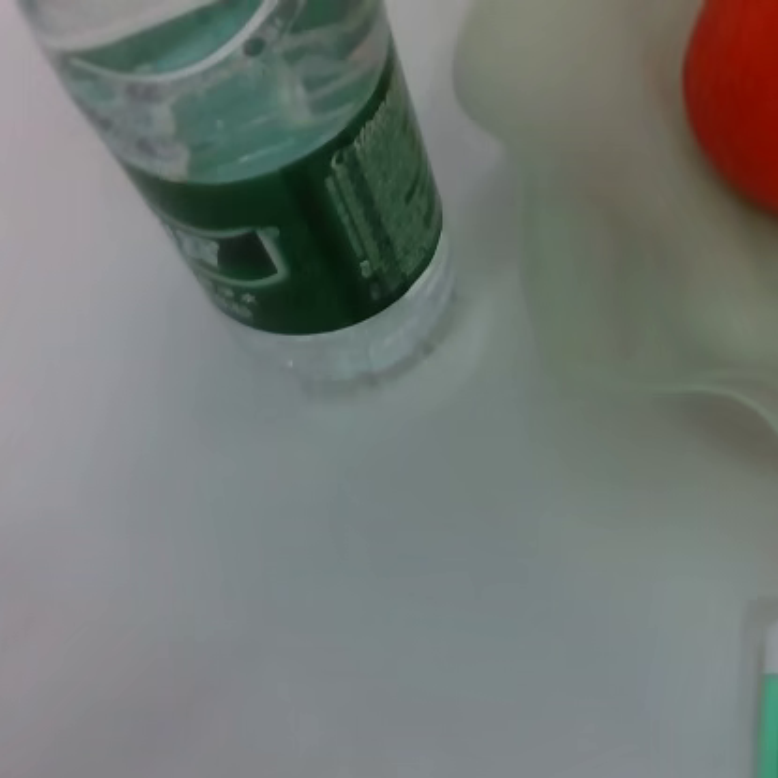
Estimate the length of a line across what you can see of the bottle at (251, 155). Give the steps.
Real size: about 5.5 cm
Edges: (161, 218), (396, 57)
Size in pixels = sqrt((396 - 161)^2 + (218 - 57)^2) = 285 px
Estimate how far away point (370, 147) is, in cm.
21.8
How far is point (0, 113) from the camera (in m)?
0.332
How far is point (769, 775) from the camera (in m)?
0.219
